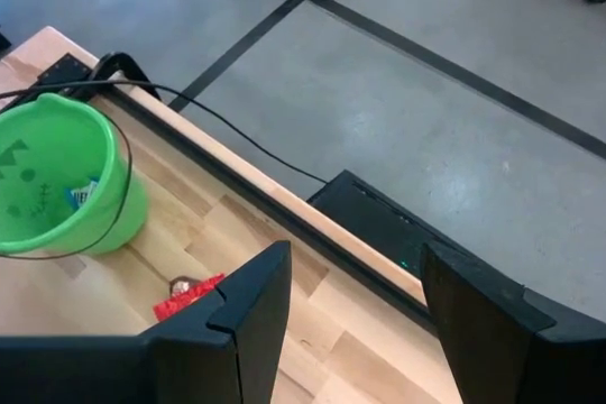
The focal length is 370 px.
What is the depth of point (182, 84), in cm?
164.4
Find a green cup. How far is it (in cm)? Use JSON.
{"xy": [42, 168], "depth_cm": 43.0}
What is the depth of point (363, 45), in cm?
168.4
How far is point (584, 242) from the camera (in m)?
1.280
